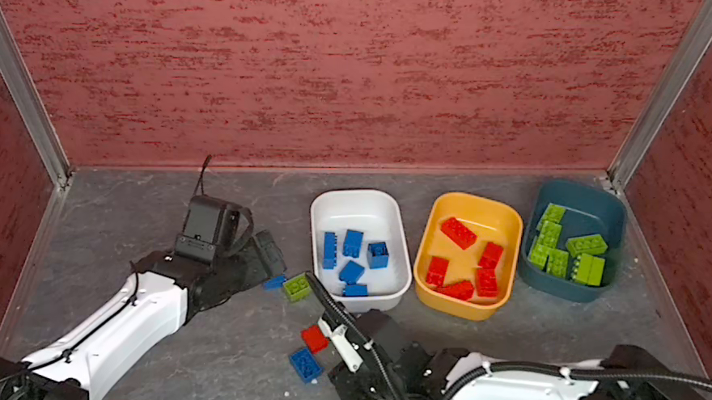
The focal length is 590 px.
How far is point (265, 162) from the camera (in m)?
1.27
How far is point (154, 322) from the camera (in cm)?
58.4
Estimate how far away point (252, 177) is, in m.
1.24
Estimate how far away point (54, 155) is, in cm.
121.8
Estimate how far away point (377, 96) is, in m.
1.12
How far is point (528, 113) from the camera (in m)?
1.16
